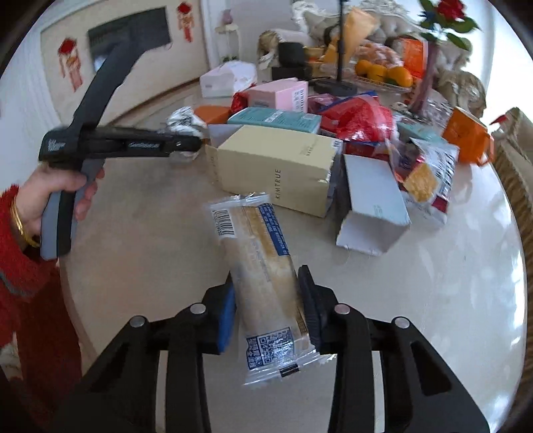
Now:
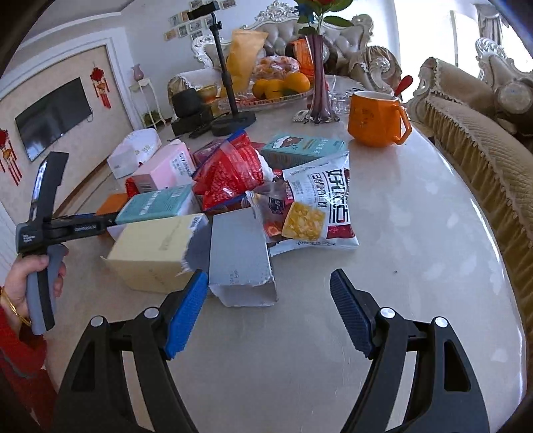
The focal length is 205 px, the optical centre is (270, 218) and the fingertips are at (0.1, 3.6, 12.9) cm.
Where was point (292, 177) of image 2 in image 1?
[420, 145]
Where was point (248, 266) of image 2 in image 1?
[390, 204]
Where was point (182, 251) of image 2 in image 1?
[328, 161]
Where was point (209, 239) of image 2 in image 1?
[343, 168]
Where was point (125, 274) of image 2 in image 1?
[235, 170]
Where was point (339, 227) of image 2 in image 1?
[441, 200]
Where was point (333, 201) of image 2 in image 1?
[445, 176]
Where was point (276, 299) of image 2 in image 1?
[386, 250]
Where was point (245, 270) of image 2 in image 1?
[387, 208]
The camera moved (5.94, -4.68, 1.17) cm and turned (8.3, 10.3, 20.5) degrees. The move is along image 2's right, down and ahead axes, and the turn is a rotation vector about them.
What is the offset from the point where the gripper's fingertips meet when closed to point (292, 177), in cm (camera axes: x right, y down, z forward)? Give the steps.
Match in image 1: (420, 145)
Lens distortion: too large to triangulate
Estimated depth ≈ 14.2 cm
Right of the camera = (x − centre x) × depth / focal length = (292 − 270) × 14.2 / 205 = 1.5 cm
Down from the camera = (y − centre y) × depth / focal length = (177 − 218) × 14.2 / 205 = -2.8 cm
From the fingertips = (right, down, depth) − fingertips = (1.5, -2.8, 14.2) − (0.1, 3.6, 12.9) = (1.4, -6.4, 1.3) cm
Would closing now pinch that exact spot? no
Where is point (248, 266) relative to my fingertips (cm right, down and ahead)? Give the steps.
Match in image 1: (390, 204)
Lens distortion: too large to triangulate
Estimated depth ≈ 11.8 cm
Right of the camera = (x − centre x) × depth / focal length = (248 − 270) × 11.8 / 205 = -1.3 cm
Down from the camera = (y − centre y) × depth / focal length = (266 − 218) × 11.8 / 205 = 2.8 cm
From the fingertips = (right, down, depth) − fingertips = (-1.3, 2.8, 11.8) − (0.1, 3.6, 12.9) = (-1.4, -0.8, -1.1) cm
Would closing now pinch that exact spot? maybe
